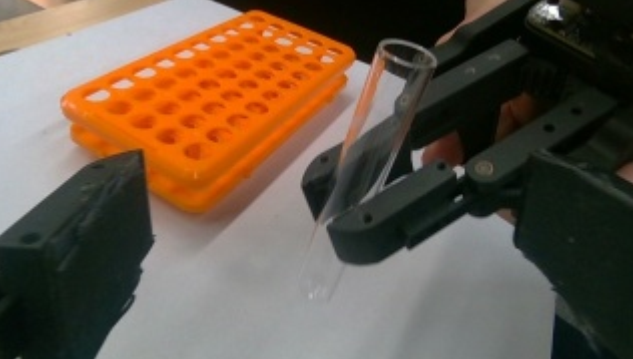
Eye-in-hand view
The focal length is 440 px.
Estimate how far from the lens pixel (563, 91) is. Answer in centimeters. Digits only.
15.2

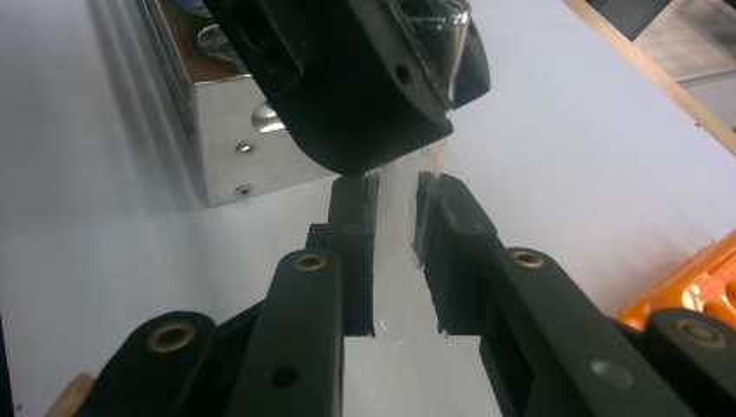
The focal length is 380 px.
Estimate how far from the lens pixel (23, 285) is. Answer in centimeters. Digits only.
13.8

